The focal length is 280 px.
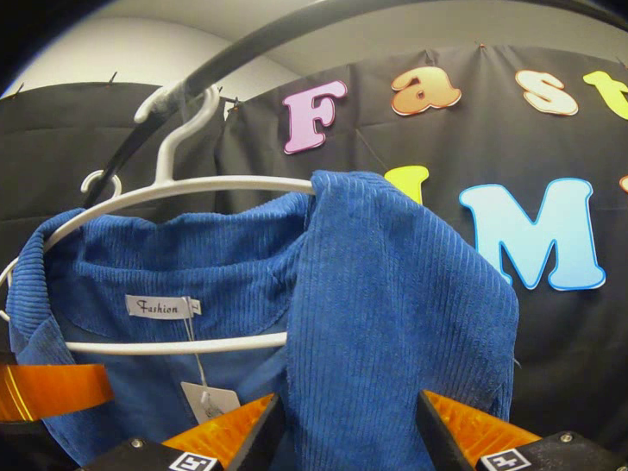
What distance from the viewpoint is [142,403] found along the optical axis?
0.145 m

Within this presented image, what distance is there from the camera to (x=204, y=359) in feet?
0.487

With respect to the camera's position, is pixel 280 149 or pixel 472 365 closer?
pixel 472 365

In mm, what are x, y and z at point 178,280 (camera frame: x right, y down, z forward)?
(-84, 28, 153)

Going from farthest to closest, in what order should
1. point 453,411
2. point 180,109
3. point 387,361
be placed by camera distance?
point 180,109 → point 387,361 → point 453,411

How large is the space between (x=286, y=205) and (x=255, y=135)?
1.015m

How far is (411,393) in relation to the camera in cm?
11.6

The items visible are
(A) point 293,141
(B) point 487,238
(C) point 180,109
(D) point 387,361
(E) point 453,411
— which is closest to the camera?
(E) point 453,411

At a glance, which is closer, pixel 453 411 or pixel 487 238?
pixel 453 411

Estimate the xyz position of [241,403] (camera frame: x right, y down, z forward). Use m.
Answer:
(-0.052, 0.119, 0.142)

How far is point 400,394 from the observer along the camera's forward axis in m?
0.116

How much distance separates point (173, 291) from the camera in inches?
5.96

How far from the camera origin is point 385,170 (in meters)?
0.773

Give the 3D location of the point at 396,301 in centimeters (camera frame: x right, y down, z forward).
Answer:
(4.0, 3.6, 12.5)

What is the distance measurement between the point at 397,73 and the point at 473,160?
49.2 centimetres

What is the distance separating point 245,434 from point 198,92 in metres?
0.203

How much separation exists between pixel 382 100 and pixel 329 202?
87.9 cm

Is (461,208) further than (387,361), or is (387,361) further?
(461,208)

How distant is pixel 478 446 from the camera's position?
57mm

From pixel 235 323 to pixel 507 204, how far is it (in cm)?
66.0

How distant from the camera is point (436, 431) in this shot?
0.080 m

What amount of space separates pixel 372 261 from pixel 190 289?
0.358 ft

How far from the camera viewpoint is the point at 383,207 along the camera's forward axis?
0.131m
